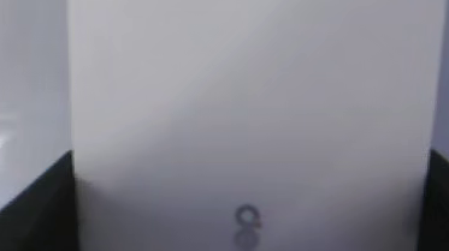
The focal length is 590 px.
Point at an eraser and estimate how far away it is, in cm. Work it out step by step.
Position in the image: (254, 69)
Edges: (72, 114), (433, 114)
Span in the image = 433 − 72 = 361 px
Physical span ≈ 6.2 cm
Distance from the camera = focal length × physical span / span in the image = 590 × 6.2 / 361 = 10.1 cm
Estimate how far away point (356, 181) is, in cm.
10.2
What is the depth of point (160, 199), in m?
0.103
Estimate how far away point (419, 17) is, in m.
0.098
